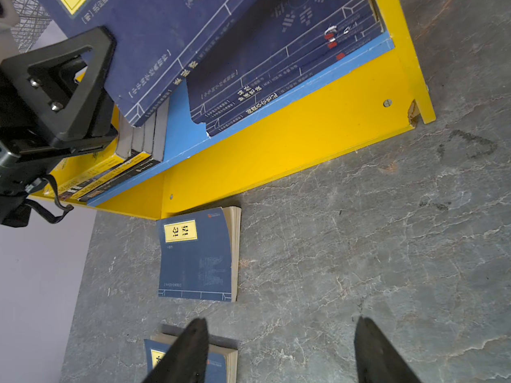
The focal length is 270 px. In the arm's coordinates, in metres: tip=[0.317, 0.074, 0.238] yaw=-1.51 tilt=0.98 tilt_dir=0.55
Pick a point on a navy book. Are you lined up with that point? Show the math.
Navy book: at (201, 236)
Spot straight below the gripper: (413, 306)
Offset right in the image ≈ -0.301 m
Offset up in the image ≈ 0.088 m
Image right, in the arm's axes = (cos(yaw), sin(yaw)) = (cos(-1.51), sin(-1.51)) = (0.061, -0.998)
Image up, in the arm's axes = (-sin(yaw), cos(yaw)) = (0.998, 0.061)
Move = offset right · image right + offset up · image up = -0.301 · (0.061, -0.998) + 0.088 · (0.998, 0.061) = (0.069, 0.306) m
Goal = tip + move = (0.317, 0.074) + (0.069, 0.306) = (0.386, 0.380) m
Distance to move = √(0.069² + 0.306²) = 0.314 m
Lined up (within 0.02 m)? 0.314 ≥ 0.02, so no
